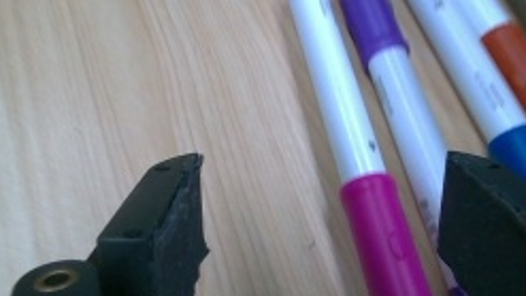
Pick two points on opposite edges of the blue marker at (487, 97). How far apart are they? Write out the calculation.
True span ≈ 1.4 cm
Opposite edges: (469, 109), (507, 86)
Span in the image = √((507 - 469)² + (109 - 86)²) = 44 px
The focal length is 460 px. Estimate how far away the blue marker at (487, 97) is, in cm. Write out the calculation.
Depth = focal length × true span / span in the image = 460 × 1.4 / 44 = 14.6 cm
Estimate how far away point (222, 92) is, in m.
0.164
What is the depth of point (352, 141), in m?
0.143
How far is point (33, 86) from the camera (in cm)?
15.9
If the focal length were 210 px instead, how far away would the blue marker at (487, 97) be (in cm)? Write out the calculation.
Depth = focal length × true span / span in the image = 210 × 1.4 / 44 = 6.7 cm
